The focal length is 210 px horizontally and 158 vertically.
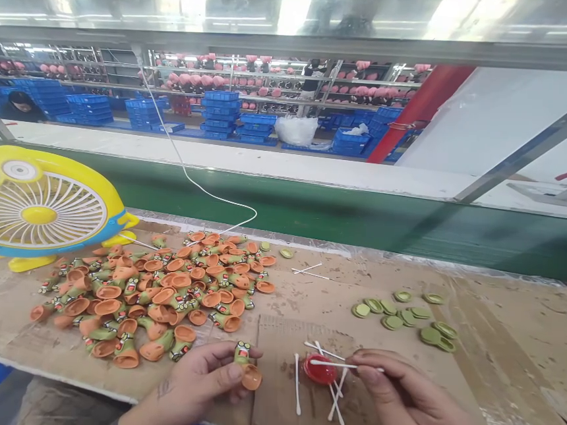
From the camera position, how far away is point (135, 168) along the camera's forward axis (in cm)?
72.8

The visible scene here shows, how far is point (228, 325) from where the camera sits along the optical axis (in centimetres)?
30.2

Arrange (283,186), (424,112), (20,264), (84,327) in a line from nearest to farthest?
(84,327) < (20,264) < (283,186) < (424,112)

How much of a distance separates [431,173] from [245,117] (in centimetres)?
289.9

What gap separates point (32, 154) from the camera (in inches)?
8.60

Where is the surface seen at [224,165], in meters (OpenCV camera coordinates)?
(-0.257, -0.270, 0.878)

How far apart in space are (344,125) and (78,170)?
237.61 inches

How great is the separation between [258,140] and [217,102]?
90.4 centimetres

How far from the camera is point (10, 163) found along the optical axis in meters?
0.193

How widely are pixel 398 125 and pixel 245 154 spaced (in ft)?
3.991

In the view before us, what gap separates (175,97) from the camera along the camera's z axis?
452.8 cm

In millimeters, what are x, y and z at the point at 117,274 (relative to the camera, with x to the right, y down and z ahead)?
(-263, 133, 268)

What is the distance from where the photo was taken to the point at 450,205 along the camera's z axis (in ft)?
3.294

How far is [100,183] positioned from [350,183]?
873 mm

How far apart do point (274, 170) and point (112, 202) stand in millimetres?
680

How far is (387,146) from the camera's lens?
1.954 metres

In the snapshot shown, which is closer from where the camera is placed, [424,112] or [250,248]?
[250,248]

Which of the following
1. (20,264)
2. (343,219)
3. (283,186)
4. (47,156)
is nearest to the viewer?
(47,156)

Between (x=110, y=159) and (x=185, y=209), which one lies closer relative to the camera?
(x=185, y=209)

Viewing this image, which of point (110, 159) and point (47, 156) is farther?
point (110, 159)

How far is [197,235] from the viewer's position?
0.444 m

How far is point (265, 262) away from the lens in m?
0.437

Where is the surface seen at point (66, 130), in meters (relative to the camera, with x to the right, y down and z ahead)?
(-1.237, -0.649, 0.942)
